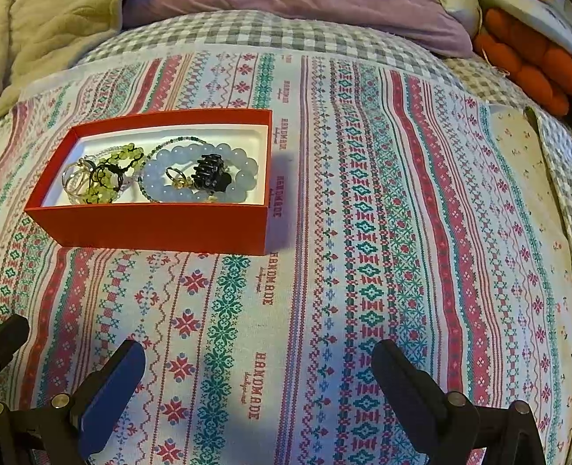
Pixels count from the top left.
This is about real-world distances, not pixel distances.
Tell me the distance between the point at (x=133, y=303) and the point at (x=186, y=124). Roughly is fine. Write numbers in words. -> Fifteen centimetres
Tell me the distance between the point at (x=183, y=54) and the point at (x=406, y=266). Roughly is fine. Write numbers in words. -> Thirty-eight centimetres
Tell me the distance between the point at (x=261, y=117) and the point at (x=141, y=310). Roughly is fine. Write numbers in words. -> Seventeen centimetres
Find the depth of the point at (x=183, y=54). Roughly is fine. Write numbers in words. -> Thirty-one centimetres
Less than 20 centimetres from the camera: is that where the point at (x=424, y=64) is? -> No
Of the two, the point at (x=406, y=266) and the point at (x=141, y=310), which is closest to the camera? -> The point at (x=141, y=310)
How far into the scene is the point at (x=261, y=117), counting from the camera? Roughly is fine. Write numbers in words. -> Twenty-one centimetres
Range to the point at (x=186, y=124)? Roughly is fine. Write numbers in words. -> Twenty-one centimetres
